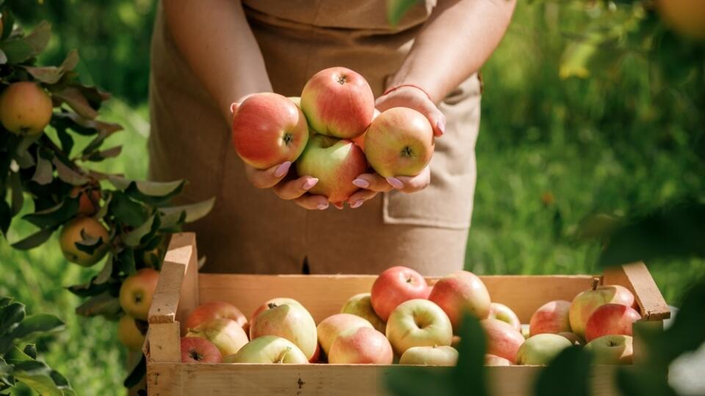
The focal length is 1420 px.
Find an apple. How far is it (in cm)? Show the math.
Position in the image: (269, 352)
Opposite edges: (225, 356), (302, 352)
Size in the image = sqrt((302 - 225)^2 + (356 - 352)^2) = 77 px
Physical size ≈ 7.5 cm
Distance = focal length * physical size / size in the image = 1420 * 7.5 / 77 = 138.3 cm
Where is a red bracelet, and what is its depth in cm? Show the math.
Position in the image: (407, 85)
Opposite edges: (387, 88), (430, 95)
Size in the image = sqrt((430 - 387)^2 + (95 - 88)^2) = 44 px
Physical size ≈ 4.8 cm
Distance = focal length * physical size / size in the image = 1420 * 4.8 / 44 = 154.9 cm
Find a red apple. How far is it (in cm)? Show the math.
Position in the image: (268, 130)
Opposite edges: (232, 108), (302, 150)
Size in the image = sqrt((302 - 232)^2 + (150 - 108)^2) = 82 px
Physical size ≈ 8.3 cm
Distance = focal length * physical size / size in the image = 1420 * 8.3 / 82 = 143.7 cm
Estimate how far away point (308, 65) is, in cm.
165.4
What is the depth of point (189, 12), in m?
1.61
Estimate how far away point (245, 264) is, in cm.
175.0
